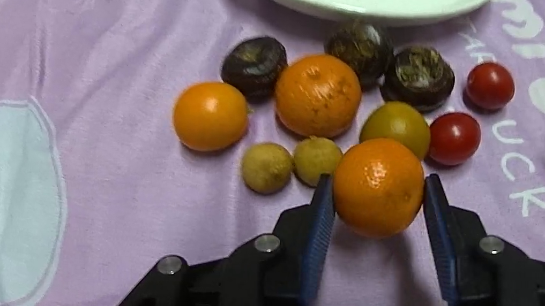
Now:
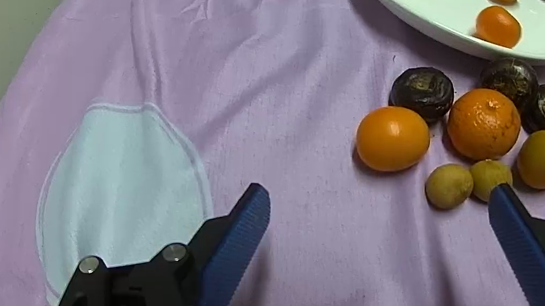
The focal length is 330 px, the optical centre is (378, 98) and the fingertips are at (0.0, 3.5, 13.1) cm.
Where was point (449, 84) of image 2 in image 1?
[281, 53]
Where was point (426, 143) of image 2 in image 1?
[243, 119]
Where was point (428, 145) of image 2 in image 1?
[250, 121]
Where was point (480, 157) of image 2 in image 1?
[307, 134]
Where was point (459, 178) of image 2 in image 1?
[267, 159]
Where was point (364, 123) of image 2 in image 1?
[181, 100]
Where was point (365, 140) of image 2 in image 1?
[180, 118]
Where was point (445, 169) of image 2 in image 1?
[257, 148]
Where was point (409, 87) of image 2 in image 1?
[236, 59]
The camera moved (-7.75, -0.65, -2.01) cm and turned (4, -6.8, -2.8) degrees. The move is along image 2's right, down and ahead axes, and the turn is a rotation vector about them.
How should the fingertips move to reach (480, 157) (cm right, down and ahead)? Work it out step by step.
Same point in image 1: (307, 134)
Lens distortion: small
Corrected for the turn = (307, 134) rotated by (-4, 6.8, 2.8) degrees = (344, 154)
Parallax in x = 344 - 480 = -136 px
Pixels from centre = 344 - 378 = -34 px
Depth = (focal length · move right - pixels from centre · move ahead) / parallax = (330 · (-7.75) - (-34) · (-2.01)) / (-136) = (-2557.5 - 68.34) / (-136) = -2625.84 / (-136) = 19.3 cm
Right of the camera ≈ 6.3 cm
Down from the camera ≈ 3.6 cm
Offset = (right, down, depth) - fingertips = (6.3, 3.6, 19.3) - (0.0, 3.5, 13.1) = (6.3, 0.1, 6.2) cm
Between the fingers? no
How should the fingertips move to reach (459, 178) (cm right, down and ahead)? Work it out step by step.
Same point in image 1: (267, 159)
Lens distortion: small
Corrected for the turn = (267, 159) rotated by (-4, 6.8, 2.8) degrees = (305, 176)
Parallax in x = 305 - 459 = -154 px
Pixels from centre = 305 - 378 = -73 px
Depth = (focal length · move right - pixels from centre · move ahead) / parallax = (330 · (-7.75) - (-73) · (-2.01)) / (-154) = (-2557.5 - 146.73) / (-154) = -2704.23 / (-154) = 17.6 cm
Right of the camera ≈ 4.5 cm
Down from the camera ≈ 4.5 cm
Offset = (right, down, depth) - fingertips = (4.5, 4.5, 17.6) - (0.0, 3.5, 13.1) = (4.5, 1.0, 4.5) cm
Between the fingers? no
